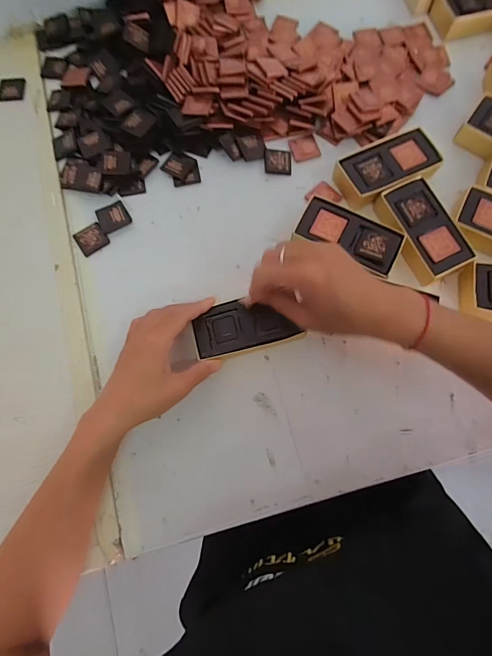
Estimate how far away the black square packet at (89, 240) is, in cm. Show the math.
Endpoints: (78, 247), (103, 232)
True size ≈ 3.5 cm
Size in the image = √((103 - 78)² + (247 - 232)²) = 29 px
Focal length ≈ 360 px
Distance from the camera = focal length · true size / size in the image = 360 · 3.5 / 29 = 43.4 cm
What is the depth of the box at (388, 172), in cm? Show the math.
Endpoints: (337, 189), (433, 145)
True size ≈ 12.6 cm
Size in the image = √((433 - 337)² + (189 - 145)²) = 106 px
Distance from the camera = focal length · true size / size in the image = 360 · 12.6 / 106 = 42.8 cm
